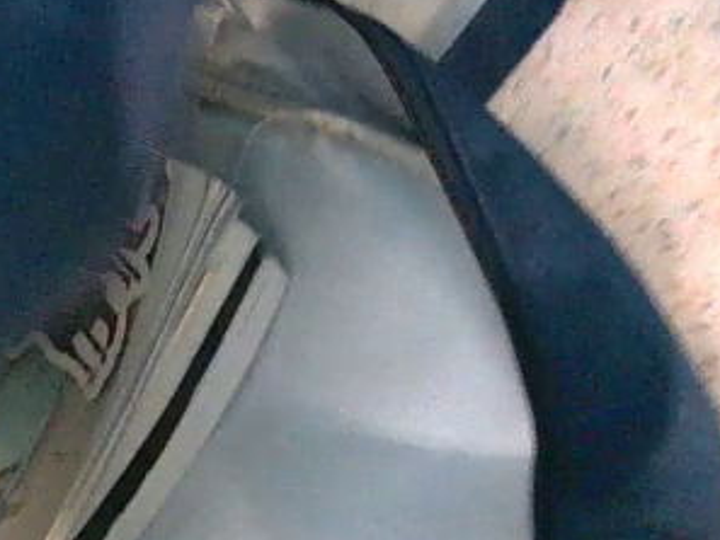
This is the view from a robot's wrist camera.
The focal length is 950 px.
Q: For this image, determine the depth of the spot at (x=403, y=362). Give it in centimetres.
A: 27.5
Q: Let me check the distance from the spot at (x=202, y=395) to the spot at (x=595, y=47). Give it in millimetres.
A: 156
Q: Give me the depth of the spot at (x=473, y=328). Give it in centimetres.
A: 26.6
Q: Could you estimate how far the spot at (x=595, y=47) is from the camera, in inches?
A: 11.4
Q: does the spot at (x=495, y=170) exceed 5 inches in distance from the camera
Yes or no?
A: Yes
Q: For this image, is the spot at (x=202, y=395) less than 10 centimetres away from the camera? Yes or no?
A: No
